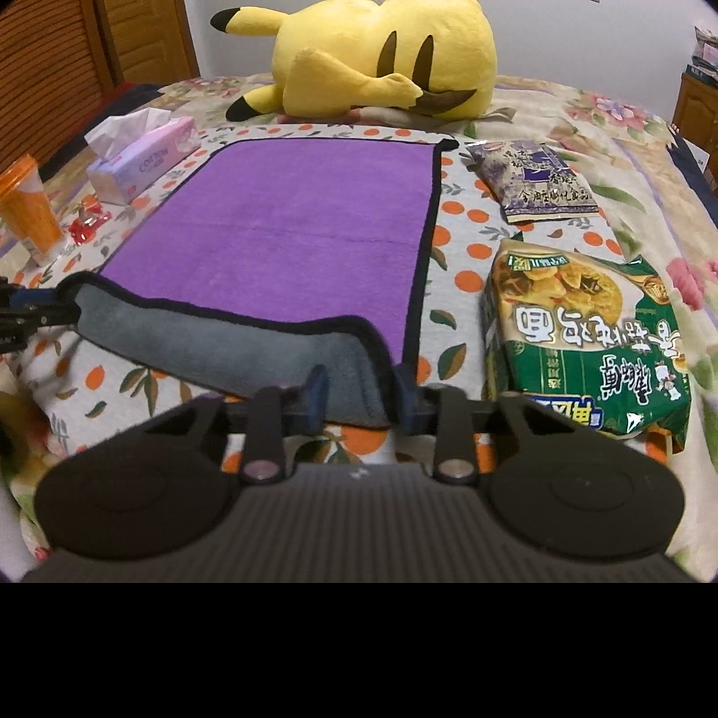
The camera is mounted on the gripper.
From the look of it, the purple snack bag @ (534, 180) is 27.2 cm from the camera.
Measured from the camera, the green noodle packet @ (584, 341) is 14.4 cm away.
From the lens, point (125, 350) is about 18.8 cm away.
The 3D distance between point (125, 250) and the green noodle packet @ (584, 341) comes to 38.2 cm.
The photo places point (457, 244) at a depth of 25.4 cm.
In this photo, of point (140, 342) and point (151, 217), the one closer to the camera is point (140, 342).
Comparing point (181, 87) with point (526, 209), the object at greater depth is point (181, 87).
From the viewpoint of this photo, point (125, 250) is 27.2 cm away.
